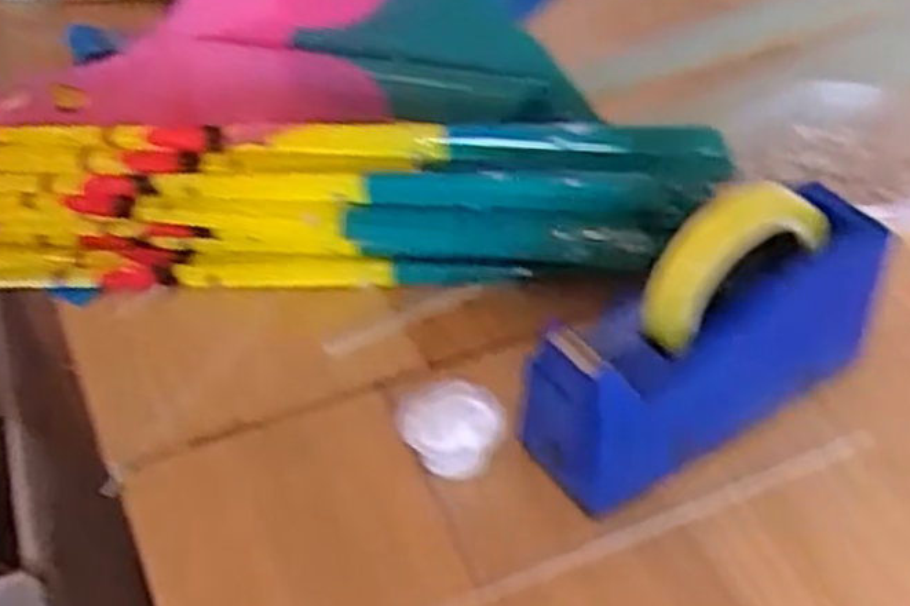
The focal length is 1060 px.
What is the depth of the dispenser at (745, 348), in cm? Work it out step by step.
Endpoints: (526, 451), (888, 229)
True span ≈ 22.2 cm
Span in the image = √((888 - 526)² + (451 - 229)²) = 425 px
Distance = focal length × true span / span in the image = 1060 × 22.2 / 425 = 55.4 cm
